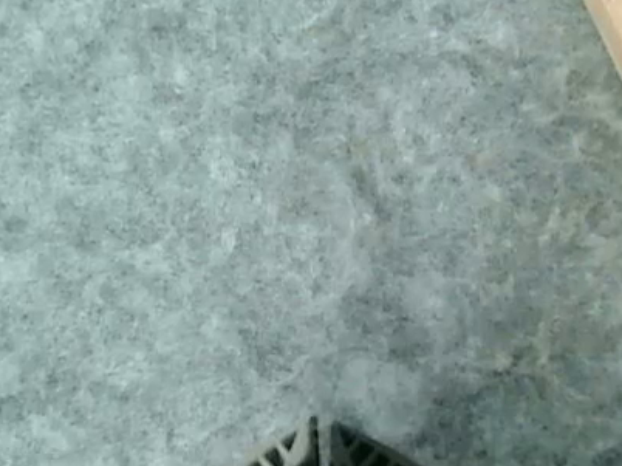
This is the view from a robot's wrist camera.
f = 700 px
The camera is 0.137 m above the work surface.
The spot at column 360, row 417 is 0.000 m above the work surface.
